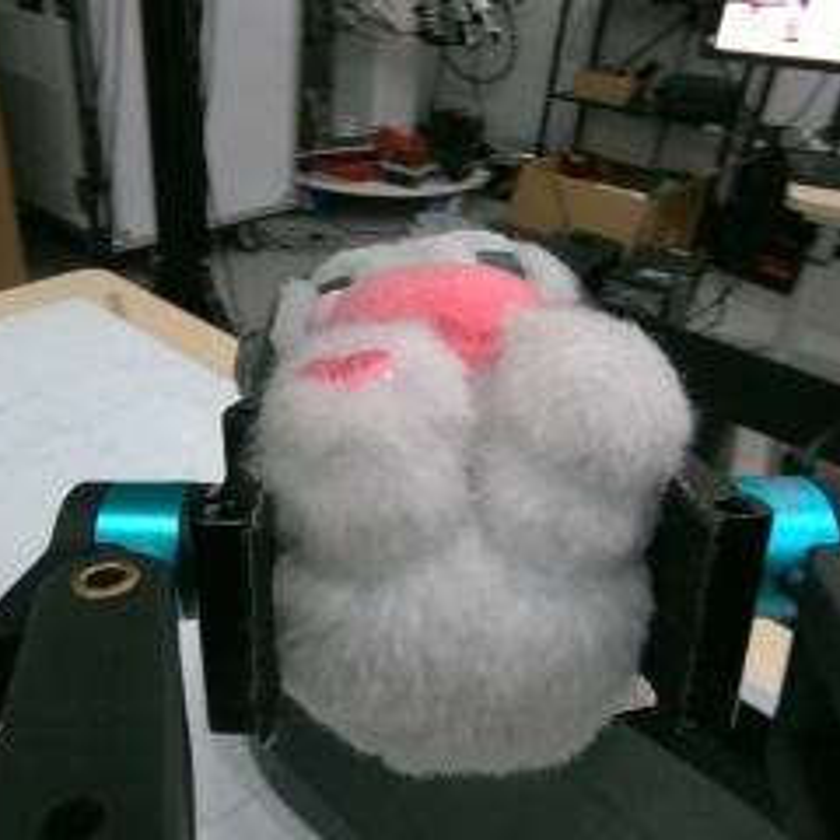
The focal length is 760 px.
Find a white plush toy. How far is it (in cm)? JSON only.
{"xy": [463, 509], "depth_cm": 8.1}
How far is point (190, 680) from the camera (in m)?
0.350
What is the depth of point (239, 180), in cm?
250.9
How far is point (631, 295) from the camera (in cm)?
166.6
